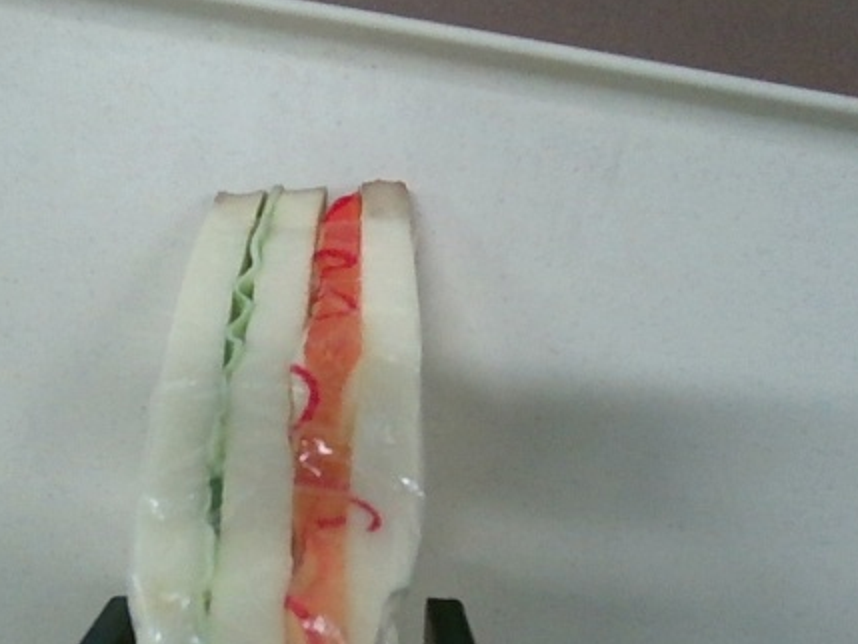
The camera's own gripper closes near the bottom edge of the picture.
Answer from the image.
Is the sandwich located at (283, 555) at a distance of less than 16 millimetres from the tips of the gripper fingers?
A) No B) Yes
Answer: A
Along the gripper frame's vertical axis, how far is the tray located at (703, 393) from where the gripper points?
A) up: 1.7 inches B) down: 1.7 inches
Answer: A
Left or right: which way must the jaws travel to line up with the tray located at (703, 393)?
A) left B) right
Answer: B
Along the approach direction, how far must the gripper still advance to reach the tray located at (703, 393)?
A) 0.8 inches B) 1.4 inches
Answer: B
